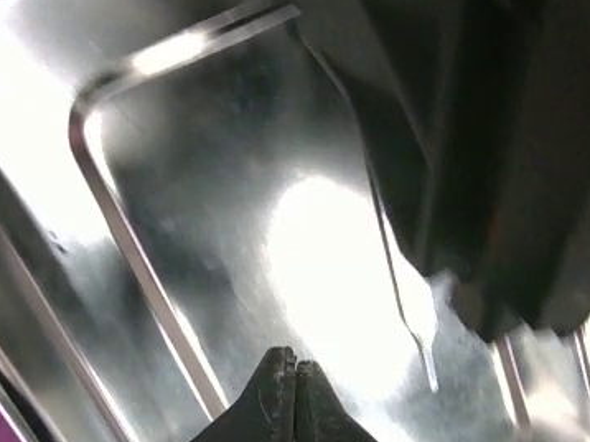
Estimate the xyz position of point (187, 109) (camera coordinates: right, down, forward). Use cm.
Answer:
(-2.7, -2.8, 16.6)

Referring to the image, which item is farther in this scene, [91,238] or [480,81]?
[91,238]

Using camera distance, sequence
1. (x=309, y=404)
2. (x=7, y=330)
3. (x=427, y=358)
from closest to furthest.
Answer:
1. (x=309, y=404)
2. (x=7, y=330)
3. (x=427, y=358)

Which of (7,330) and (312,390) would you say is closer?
(312,390)

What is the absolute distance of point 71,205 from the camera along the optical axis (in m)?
0.17

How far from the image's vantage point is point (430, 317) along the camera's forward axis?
195mm

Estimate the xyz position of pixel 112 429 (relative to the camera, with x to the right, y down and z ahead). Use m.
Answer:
(-0.053, 0.060, 0.181)

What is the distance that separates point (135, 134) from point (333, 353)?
84 mm

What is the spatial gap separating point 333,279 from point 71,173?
0.08m

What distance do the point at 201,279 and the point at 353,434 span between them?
91 mm

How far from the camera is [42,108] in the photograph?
0.16 meters

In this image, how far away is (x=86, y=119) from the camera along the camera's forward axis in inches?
6.34

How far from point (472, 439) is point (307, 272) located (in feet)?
0.28

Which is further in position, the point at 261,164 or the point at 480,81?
the point at 261,164

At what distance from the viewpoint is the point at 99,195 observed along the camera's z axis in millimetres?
166

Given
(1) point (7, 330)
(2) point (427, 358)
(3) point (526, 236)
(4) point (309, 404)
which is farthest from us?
(2) point (427, 358)

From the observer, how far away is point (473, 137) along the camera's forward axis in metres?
0.09

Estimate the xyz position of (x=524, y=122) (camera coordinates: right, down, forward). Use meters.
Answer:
(0.023, -0.010, 0.066)

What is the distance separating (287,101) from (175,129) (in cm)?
3.0

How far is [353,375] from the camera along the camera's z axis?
19.4 centimetres

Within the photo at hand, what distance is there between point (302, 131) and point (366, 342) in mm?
66

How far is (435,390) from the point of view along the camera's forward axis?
0.20 m

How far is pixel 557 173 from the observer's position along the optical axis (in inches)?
2.52
